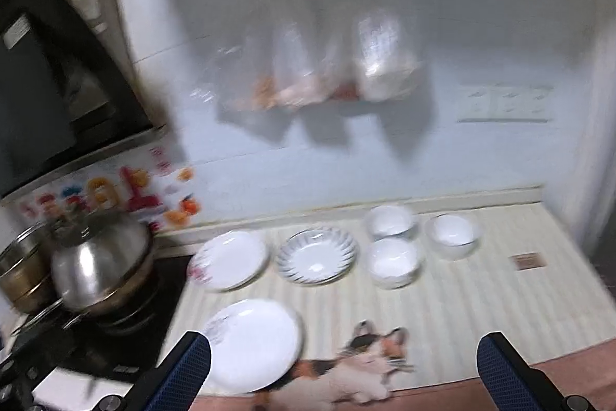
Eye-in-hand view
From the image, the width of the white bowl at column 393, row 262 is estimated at 11.2 cm.
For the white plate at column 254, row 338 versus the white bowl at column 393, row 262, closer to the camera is the white plate.
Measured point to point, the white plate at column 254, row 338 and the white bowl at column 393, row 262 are 32.7 cm apart.
